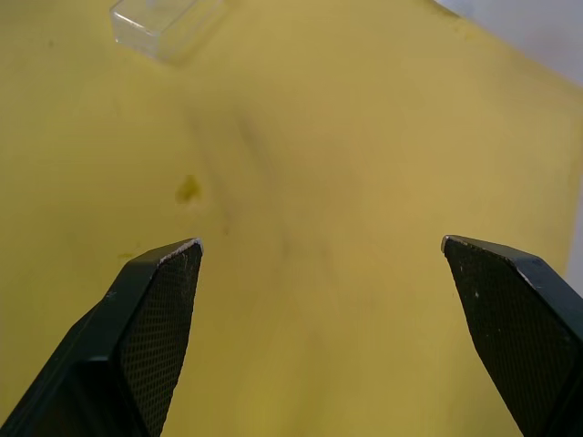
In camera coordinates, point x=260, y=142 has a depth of 0.230 m.
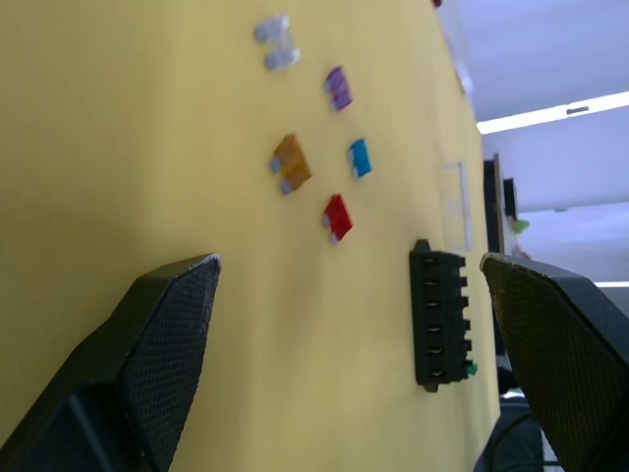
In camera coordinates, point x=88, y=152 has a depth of 0.081 m.
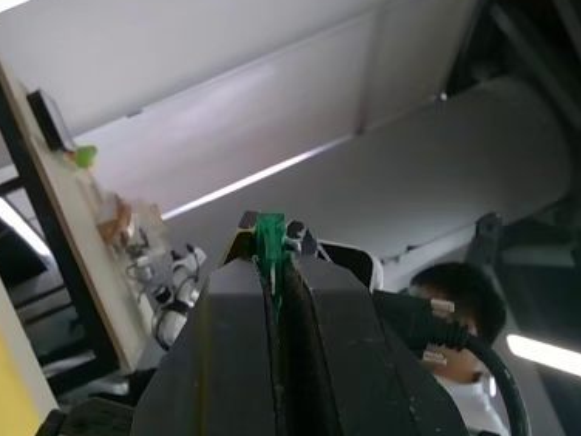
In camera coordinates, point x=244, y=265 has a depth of 0.090 m.
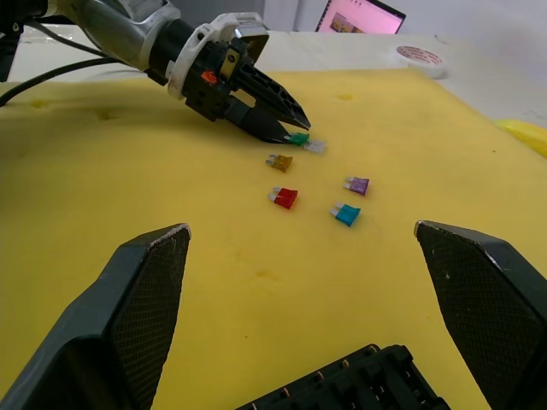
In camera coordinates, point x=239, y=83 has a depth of 0.279 m.
